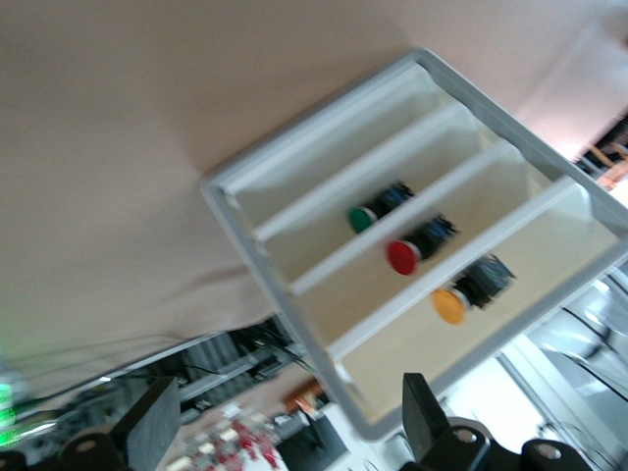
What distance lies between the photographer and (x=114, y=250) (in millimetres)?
408

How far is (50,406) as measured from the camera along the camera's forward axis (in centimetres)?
60.8

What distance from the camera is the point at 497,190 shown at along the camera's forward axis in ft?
1.283

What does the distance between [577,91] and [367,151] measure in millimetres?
648

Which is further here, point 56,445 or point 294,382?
point 294,382

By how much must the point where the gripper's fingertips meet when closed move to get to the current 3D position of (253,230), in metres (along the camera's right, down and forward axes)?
(-0.051, -0.072, 0.207)

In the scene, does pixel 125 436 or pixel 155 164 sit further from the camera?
pixel 155 164

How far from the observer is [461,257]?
0.308 meters

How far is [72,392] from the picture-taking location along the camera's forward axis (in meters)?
0.611

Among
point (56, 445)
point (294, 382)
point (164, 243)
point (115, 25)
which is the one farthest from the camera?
point (294, 382)

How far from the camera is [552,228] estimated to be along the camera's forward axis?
1.123 feet

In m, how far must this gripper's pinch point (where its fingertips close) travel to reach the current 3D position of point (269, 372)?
0.914

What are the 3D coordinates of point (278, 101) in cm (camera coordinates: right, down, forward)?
(-3.8, -13.6, 37.3)

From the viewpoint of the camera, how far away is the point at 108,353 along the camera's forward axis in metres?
0.576

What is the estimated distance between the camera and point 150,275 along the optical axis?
1.575 feet

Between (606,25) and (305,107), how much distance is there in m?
0.593

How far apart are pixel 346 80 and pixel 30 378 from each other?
1.838 feet

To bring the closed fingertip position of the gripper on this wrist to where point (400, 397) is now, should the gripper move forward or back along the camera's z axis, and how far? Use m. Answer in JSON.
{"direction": "forward", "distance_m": 0.176}

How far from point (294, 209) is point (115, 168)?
0.531 ft

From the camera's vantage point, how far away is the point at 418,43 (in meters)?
0.417

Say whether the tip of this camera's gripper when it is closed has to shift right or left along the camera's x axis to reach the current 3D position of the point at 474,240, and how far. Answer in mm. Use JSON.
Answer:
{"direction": "right", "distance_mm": 140}

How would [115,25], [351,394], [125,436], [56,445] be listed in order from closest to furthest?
[125,436] < [115,25] < [351,394] < [56,445]

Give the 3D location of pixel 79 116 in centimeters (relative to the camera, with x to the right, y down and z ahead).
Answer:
(-17.5, -9.1, 27.8)

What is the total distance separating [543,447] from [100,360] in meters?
0.635

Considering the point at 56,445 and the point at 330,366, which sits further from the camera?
the point at 56,445

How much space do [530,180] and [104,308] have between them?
0.507m

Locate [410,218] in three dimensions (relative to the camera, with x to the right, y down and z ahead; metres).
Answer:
(0.093, -0.021, 0.380)
